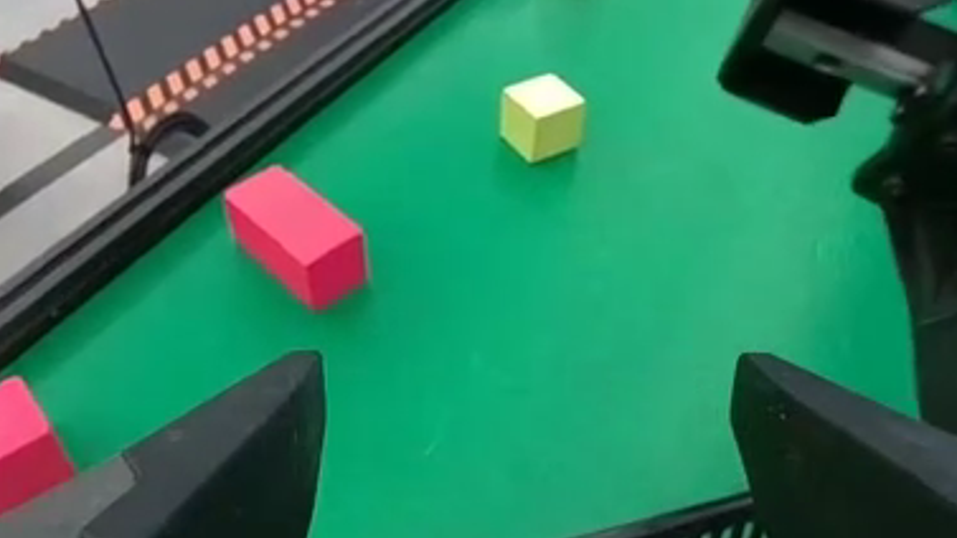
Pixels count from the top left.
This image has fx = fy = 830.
How long is the red block at (293, 232) at its longest point? A rough figure will do.
Approx. 7 centimetres.

Estimate the distance from the camera to the red block at (293, 232). A rough figure will do.
Approx. 34 centimetres.

Edge to edge, how wide is the red block at (293, 232)? A rough figure will do.
Approx. 4 centimetres.

